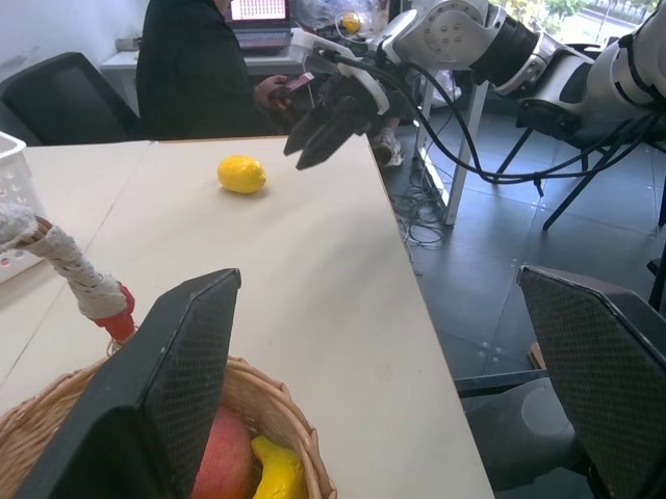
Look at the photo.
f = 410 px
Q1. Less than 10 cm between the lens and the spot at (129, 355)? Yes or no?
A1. Yes.

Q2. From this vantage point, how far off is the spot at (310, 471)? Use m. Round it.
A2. Approx. 0.21 m.

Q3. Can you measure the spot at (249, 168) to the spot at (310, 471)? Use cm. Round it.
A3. Approx. 44 cm.

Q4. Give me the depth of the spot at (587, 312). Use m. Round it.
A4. Approx. 0.08 m.

